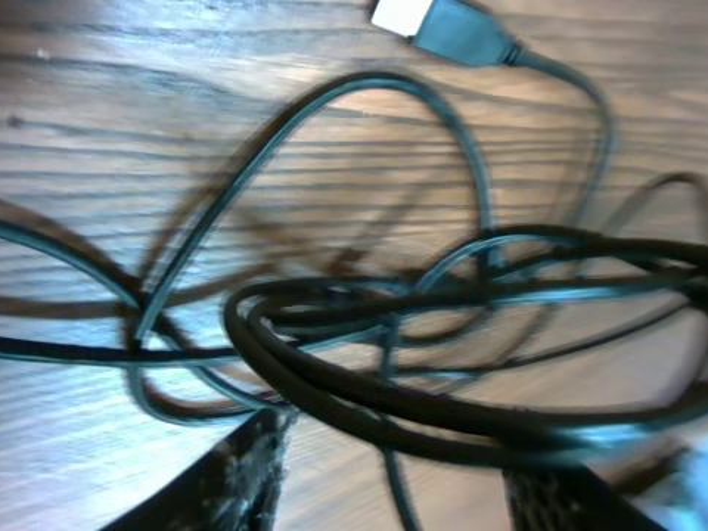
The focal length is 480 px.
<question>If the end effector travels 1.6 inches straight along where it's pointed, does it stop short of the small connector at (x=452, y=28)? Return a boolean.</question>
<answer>True</answer>
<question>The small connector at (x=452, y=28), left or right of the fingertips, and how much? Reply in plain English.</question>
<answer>The lateral move that lines the hand up with the small connector at (x=452, y=28) is 0.6 inches to the right.</answer>
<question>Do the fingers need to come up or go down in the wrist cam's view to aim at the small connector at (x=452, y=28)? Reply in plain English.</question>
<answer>To line up on the small connector at (x=452, y=28), the camera view shows the gripper should go up.</answer>
